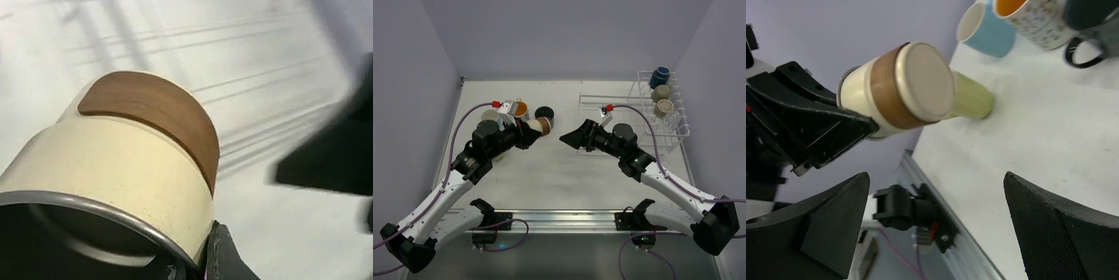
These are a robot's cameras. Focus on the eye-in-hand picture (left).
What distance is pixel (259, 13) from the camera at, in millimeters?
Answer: Approx. 712 millimeters.
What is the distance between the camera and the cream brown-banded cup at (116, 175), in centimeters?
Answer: Approx. 10.8 centimeters.
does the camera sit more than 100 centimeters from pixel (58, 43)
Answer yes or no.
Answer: No.
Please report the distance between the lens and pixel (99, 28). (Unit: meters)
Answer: Approx. 0.528 meters.
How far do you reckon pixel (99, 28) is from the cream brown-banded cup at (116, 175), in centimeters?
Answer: Approx. 45.3 centimeters.
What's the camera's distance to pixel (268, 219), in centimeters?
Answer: Approx. 52.9 centimeters.
